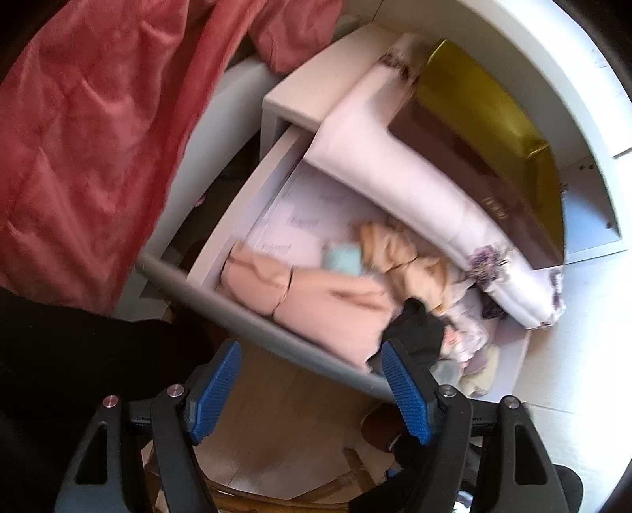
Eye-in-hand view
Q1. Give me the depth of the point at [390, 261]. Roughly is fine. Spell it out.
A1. Twenty-eight centimetres

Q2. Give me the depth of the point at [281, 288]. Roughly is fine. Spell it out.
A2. Twenty-one centimetres

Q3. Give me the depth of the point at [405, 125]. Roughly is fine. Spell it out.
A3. Eighteen centimetres

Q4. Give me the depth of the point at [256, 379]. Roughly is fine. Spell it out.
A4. Forty-one centimetres

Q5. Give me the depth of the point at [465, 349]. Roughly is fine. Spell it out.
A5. Twenty-seven centimetres

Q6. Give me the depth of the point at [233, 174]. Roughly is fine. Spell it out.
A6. Thirty-three centimetres

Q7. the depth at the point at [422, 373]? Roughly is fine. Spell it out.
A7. Eight centimetres

